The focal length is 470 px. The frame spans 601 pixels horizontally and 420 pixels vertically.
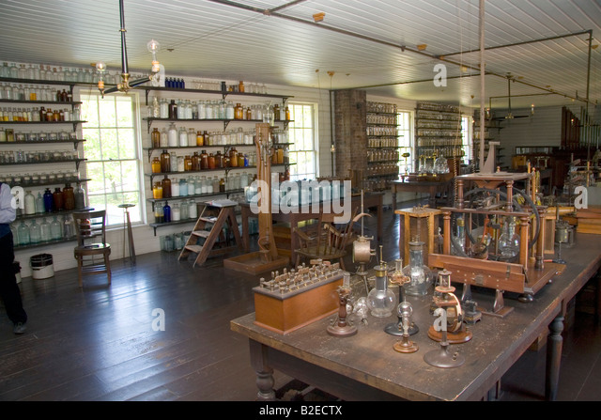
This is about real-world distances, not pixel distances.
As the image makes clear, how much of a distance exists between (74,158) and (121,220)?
4.21ft

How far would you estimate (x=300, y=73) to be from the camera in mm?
8234

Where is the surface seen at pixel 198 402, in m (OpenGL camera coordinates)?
(-0.64, -1.21, -2.99)

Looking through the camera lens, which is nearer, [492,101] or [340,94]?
[340,94]

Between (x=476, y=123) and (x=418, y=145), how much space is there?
5.26 metres

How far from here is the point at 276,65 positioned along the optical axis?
7375 millimetres

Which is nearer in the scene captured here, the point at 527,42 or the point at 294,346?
the point at 294,346

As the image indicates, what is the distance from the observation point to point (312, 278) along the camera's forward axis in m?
2.30

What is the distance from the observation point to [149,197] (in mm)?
7680

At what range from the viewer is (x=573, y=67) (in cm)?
857

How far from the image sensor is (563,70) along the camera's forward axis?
883cm

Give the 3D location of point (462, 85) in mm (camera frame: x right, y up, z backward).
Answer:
(3705, 2835, -10836)

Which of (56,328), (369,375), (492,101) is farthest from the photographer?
(492,101)

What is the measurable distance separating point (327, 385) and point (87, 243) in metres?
6.06

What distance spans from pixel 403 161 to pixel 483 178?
37.0ft

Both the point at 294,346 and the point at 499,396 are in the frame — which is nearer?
the point at 294,346

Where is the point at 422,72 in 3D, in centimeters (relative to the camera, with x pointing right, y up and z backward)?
(221, 249, -860)

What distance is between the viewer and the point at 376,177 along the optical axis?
40.0ft

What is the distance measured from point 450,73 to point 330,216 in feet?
15.8

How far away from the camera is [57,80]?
649 centimetres

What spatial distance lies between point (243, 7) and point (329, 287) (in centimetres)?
304

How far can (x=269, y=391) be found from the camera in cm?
233

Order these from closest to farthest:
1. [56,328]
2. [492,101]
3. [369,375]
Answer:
[369,375], [56,328], [492,101]
